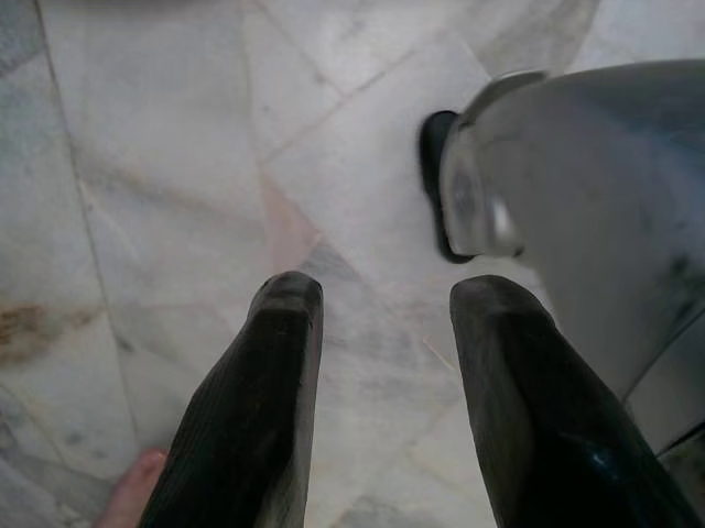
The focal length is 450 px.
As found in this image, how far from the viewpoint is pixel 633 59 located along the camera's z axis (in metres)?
0.533

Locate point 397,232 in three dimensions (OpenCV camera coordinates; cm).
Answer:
(5.6, -4.2, 61.4)

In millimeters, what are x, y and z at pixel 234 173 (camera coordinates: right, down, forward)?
(-166, -123, 607)

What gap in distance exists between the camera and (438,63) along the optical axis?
1.797ft

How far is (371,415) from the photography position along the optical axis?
2.308 feet

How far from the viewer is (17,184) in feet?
2.088

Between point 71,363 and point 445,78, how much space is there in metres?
0.721

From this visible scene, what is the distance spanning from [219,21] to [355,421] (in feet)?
1.966

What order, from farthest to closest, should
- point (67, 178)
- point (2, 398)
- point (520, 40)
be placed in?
point (2, 398) > point (67, 178) > point (520, 40)

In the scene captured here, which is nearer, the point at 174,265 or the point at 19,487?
the point at 174,265

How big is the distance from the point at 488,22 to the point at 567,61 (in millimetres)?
108

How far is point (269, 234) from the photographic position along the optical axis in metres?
0.630

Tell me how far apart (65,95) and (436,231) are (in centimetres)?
53.0

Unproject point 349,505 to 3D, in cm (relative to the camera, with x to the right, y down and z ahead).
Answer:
(-1.2, 41.8, 76.7)

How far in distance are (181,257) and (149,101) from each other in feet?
0.710

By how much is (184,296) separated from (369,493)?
44.9 centimetres

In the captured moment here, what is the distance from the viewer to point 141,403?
74.1cm

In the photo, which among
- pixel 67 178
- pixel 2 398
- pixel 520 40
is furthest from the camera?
pixel 2 398

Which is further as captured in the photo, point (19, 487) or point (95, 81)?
point (19, 487)

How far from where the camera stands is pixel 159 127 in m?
0.595

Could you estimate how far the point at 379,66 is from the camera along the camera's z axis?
554 millimetres

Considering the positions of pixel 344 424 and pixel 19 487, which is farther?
pixel 19 487

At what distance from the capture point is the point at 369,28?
1.776ft
